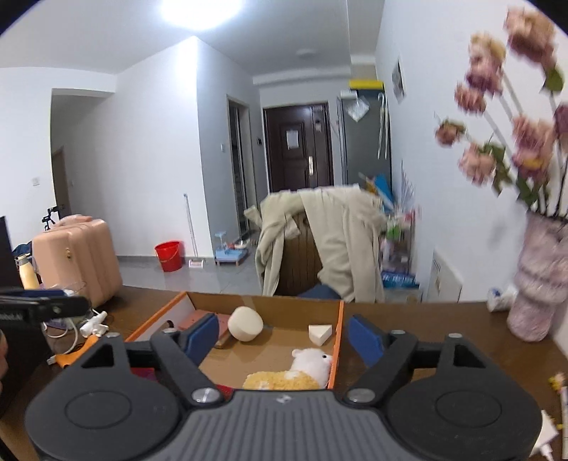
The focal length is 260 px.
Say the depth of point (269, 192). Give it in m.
4.72m
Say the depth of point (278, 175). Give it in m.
4.58m
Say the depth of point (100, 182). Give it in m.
2.94m
